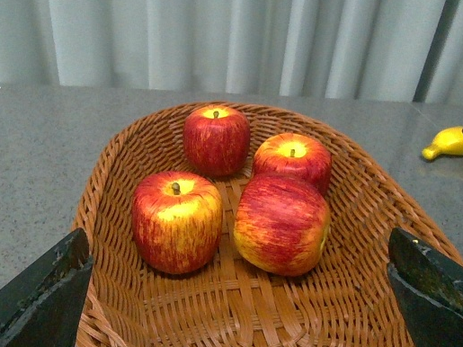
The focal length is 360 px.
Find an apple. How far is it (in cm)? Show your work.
Location: (177, 206)
Endpoints: (177, 172), (177, 273)
Span in the image = 273 - 172 = 101 px
Real span ≈ 7.3 cm
Distance from the camera = focal length × real span / span in the image = 360 × 7.3 / 101 = 26.0 cm
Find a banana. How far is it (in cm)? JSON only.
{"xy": [457, 141], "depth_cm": 45.4}
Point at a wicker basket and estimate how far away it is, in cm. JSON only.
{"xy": [229, 315], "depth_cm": 23.8}
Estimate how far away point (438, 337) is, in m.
0.08
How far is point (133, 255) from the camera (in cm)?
26.9
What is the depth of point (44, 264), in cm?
8.0
